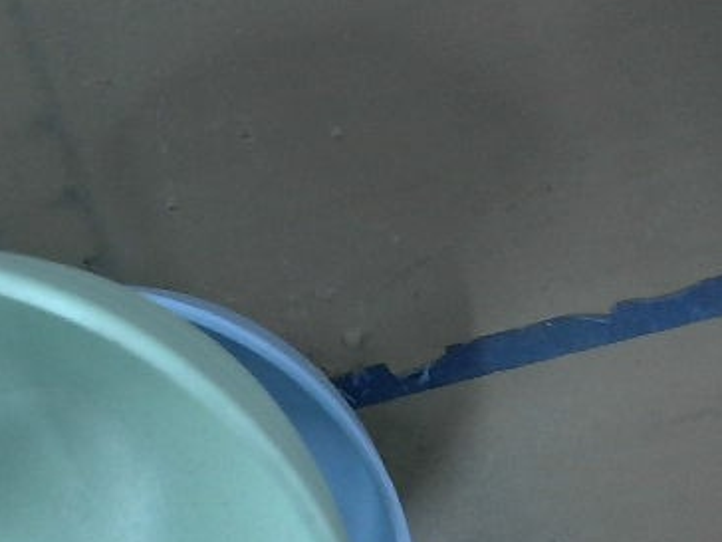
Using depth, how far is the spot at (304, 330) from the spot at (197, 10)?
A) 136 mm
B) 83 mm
B) 83 mm

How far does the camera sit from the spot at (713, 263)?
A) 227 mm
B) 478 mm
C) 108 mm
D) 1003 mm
A) 227 mm

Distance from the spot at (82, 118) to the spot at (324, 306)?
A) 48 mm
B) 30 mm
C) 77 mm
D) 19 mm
C) 77 mm

